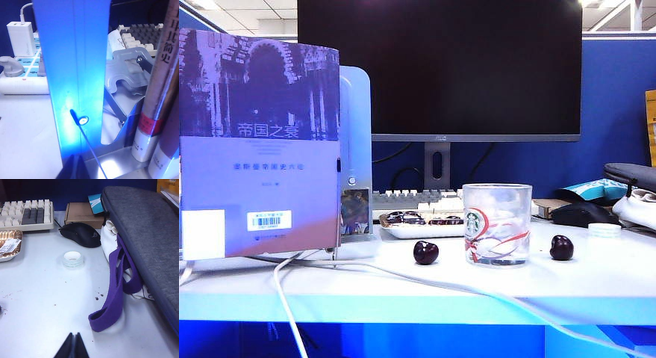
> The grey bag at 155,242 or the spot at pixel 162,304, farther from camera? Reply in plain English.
Of the grey bag at 155,242 and the spot at pixel 162,304, the more remote from the camera is the grey bag at 155,242.
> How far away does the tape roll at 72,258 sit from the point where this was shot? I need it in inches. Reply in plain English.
The tape roll at 72,258 appears at a camera distance of 14.4 inches.
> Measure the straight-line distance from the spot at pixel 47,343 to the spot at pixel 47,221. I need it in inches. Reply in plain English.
A straight line from the spot at pixel 47,343 to the spot at pixel 47,221 would be 13.1 inches long.
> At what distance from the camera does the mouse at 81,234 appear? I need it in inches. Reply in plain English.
The distance between the lens and the mouse at 81,234 is 16.6 inches.
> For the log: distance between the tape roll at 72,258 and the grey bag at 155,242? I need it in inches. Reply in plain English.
The distance separating the tape roll at 72,258 and the grey bag at 155,242 is roughly 6.7 inches.
